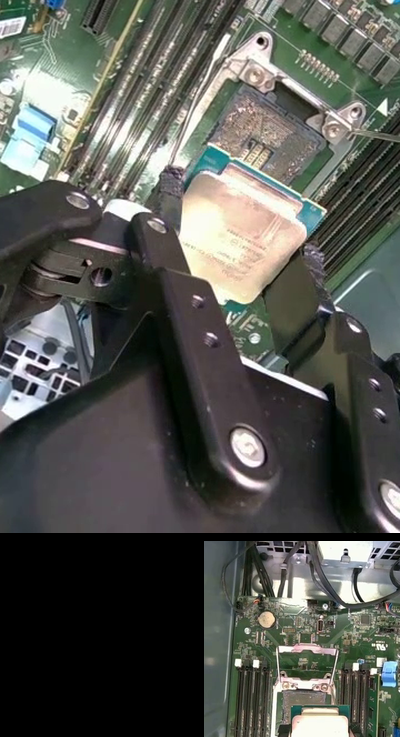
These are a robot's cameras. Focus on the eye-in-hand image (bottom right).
Looking at the picture, what's the actual width of the blue connector at (389, 673)? [centimetres] Digits only.

1.8

Longest side of the blue connector at (389, 673) — how long? [centimetres] Digits only.

3.1

How far away does the blue connector at (389, 673) sit from the point where this was shot? [centimetres] Digits only.

24.5

